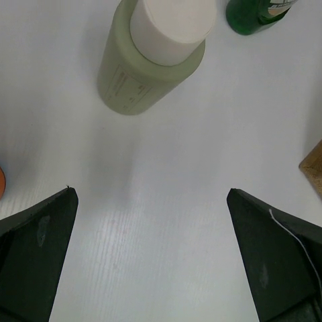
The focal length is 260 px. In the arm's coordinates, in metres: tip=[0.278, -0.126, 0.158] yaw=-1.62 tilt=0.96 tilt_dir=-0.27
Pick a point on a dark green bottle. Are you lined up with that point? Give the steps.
Dark green bottle: at (253, 13)
Going straight down, the gripper lands at: (114, 187)
Gap right in the image ≈ 0.148 m
Gap up in the image ≈ 0.203 m
Image right, in the arm's axes = (cos(yaw), sin(yaw)) = (cos(-1.62), sin(-1.62)) = (-0.049, -0.999)
Image up, in the arm's axes = (-sin(yaw), cos(yaw)) = (0.999, -0.049)
Move = gap right * image right + gap up * image up = 0.148 * (-0.049, -0.999) + 0.203 * (0.999, -0.049) = (0.196, -0.158) m
New position = tip + move = (0.278, -0.126) + (0.196, -0.158) = (0.474, -0.284) m
Distance to move = sqrt(0.196^2 + (-0.158)^2) = 0.252 m
Lined up (within 0.02 m)? 0.252 >= 0.02, so no
